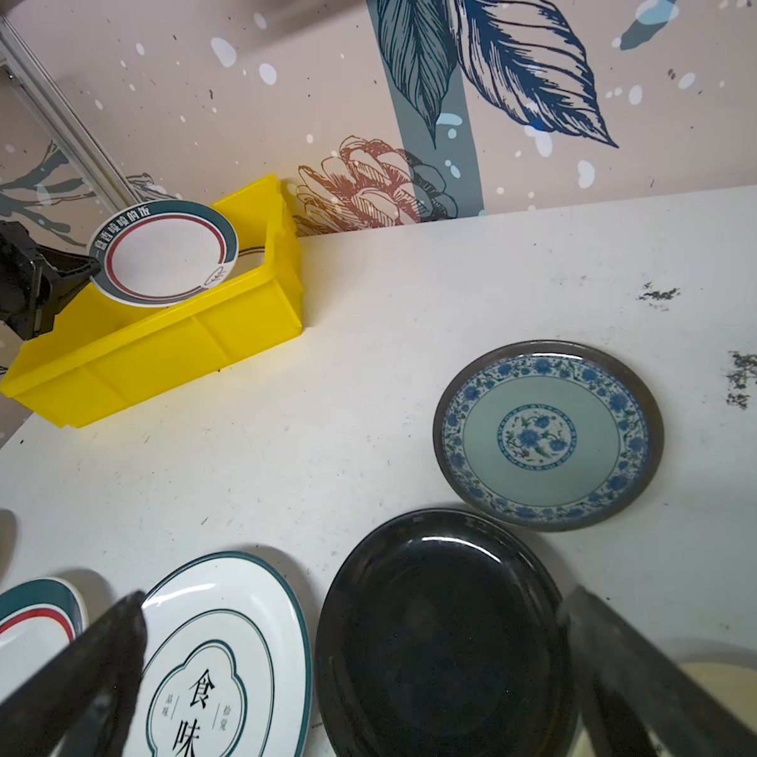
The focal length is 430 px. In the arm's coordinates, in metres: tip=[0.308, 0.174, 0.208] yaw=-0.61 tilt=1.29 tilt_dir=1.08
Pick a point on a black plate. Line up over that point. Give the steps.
Black plate: at (438, 641)
Where the gripper would land: (491, 744)
Gap right in the picture ≈ -0.022 m
Gap up in the picture ≈ 0.046 m
Picture right, in the arm's axes = (cos(yaw), sin(yaw)) = (cos(-0.61), sin(-0.61)) = (0.820, -0.573)
Picture up, in the arm's axes = (-sin(yaw), cos(yaw)) = (0.573, 0.820)
Move = gap right · picture right + gap up · picture up = -0.022 · (0.820, -0.573) + 0.046 · (0.573, 0.820) = (0.008, 0.050) m
Target = tip + move = (0.308, 0.174) + (0.008, 0.050) = (0.316, 0.224) m
Distance to move = √(0.008² + 0.050²) = 0.051 m
Already lined up (within 0.02 m)? 0.051 ≥ 0.02, so no
